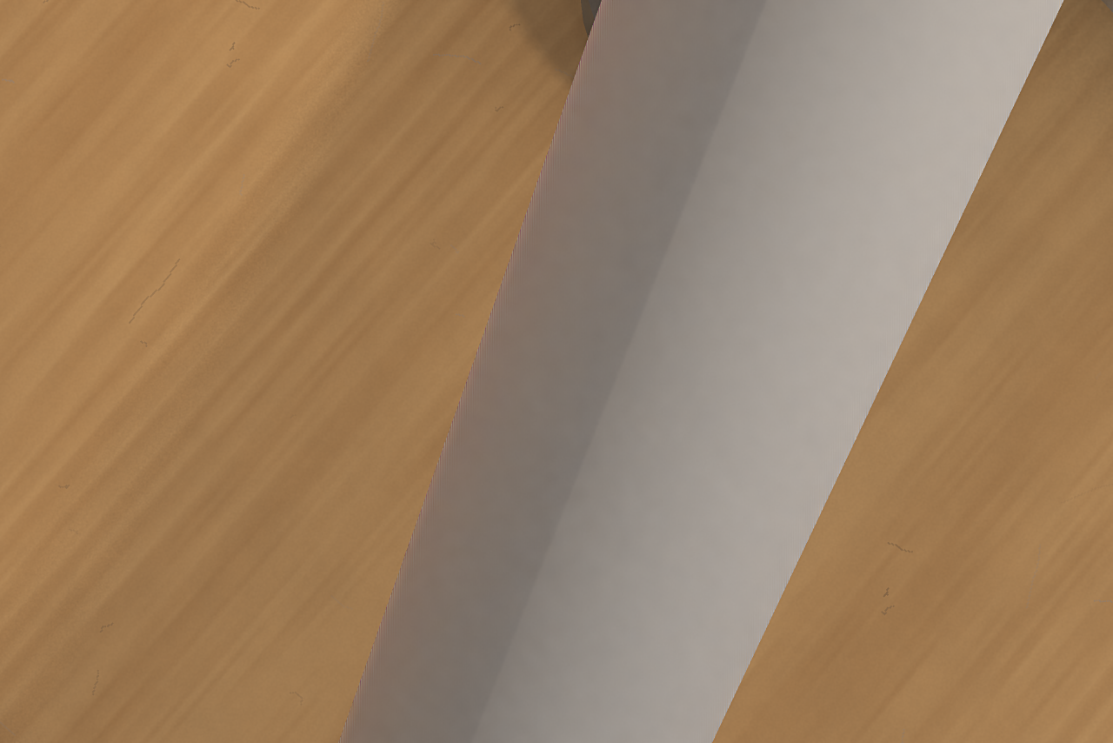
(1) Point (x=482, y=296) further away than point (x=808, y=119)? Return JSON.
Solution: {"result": true}
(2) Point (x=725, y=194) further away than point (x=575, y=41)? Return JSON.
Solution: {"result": false}
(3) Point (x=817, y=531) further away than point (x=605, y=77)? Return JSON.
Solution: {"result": true}
